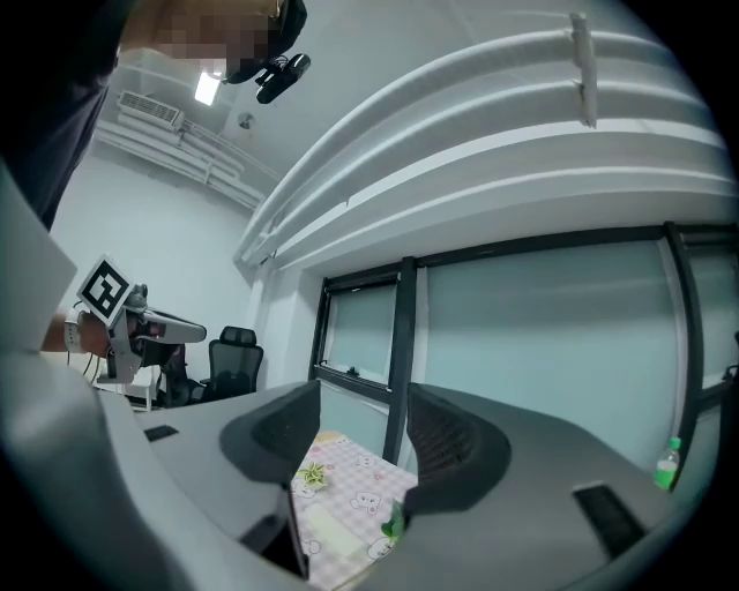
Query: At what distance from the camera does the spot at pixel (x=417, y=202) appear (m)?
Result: 0.88 meters
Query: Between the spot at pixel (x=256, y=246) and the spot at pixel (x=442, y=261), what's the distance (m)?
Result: 1.92 meters
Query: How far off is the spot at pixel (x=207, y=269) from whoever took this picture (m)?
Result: 1.56 meters
